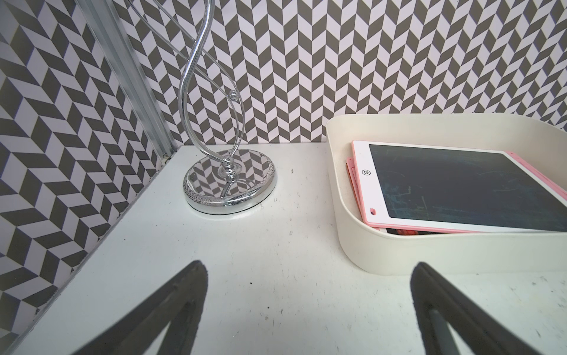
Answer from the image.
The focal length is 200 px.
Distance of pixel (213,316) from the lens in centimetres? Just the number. 20.7
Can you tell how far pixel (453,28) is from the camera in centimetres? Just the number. 38.5
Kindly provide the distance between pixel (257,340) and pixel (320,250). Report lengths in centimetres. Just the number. 11.6
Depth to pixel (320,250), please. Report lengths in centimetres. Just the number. 25.9
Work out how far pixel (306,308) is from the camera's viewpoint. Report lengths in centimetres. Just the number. 20.8
